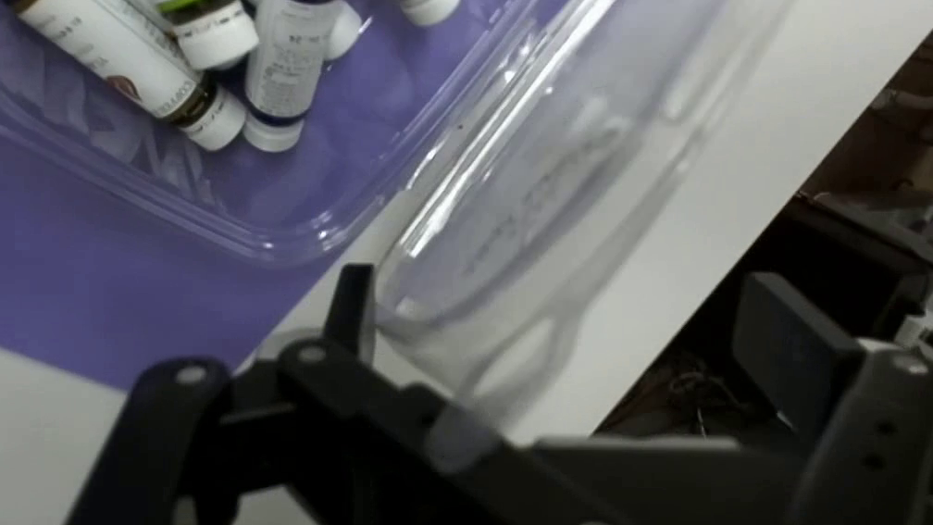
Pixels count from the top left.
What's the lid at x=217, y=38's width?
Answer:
2.2 cm.
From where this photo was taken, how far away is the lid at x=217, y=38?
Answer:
20.1 cm.
